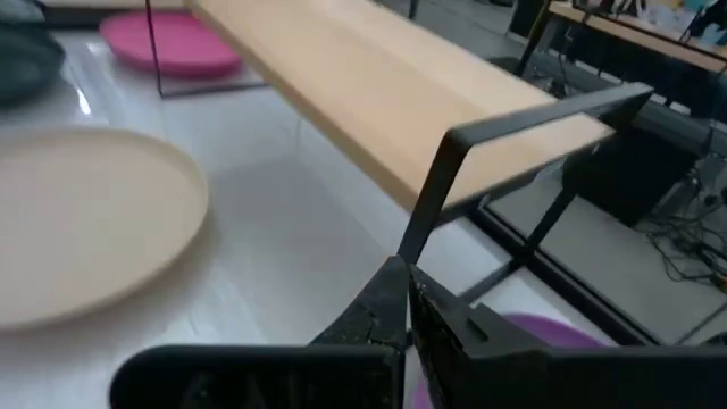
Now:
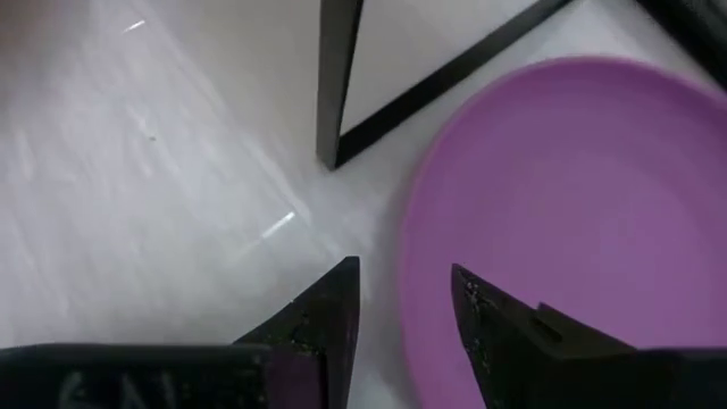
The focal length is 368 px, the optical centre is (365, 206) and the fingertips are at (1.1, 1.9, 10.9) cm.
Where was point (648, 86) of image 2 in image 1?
[566, 336]
